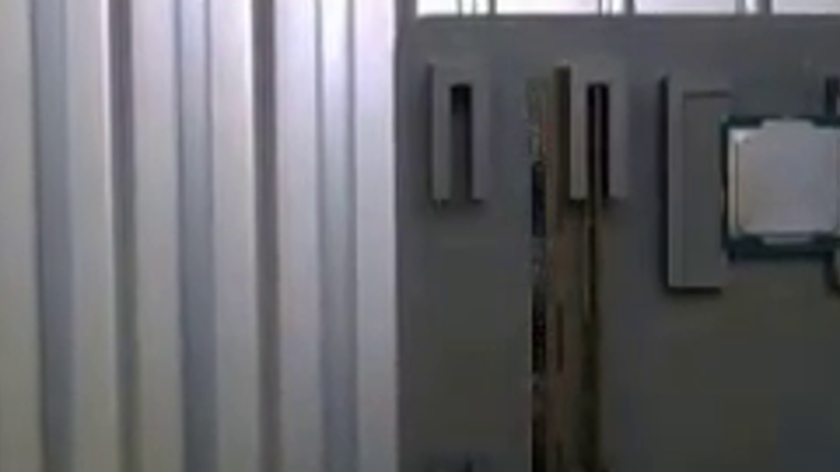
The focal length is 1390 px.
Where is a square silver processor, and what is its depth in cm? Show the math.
Position in the image: (785, 162)
Opposite edges: (787, 120), (787, 249)
Size in pixels = 249 - 120 = 129 px
Real size ≈ 3.5 cm
Depth = focal length × real size / size in pixels = 1390 × 3.5 / 129 = 37.7 cm
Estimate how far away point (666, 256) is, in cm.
38.2
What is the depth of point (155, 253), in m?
0.386
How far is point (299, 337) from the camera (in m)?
0.389
